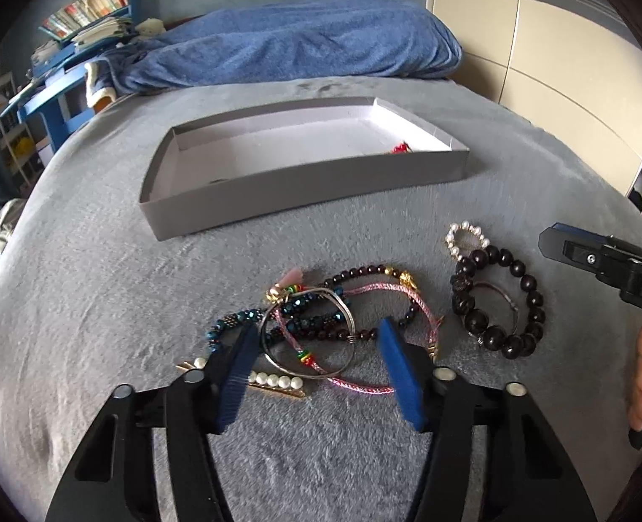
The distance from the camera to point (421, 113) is 404 millimetres.
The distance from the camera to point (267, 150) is 261 millimetres.
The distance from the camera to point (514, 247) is 175 millimetres.
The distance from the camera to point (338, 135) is 291 millimetres.
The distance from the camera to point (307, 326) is 129 millimetres.
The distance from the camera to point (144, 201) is 147 millimetres.
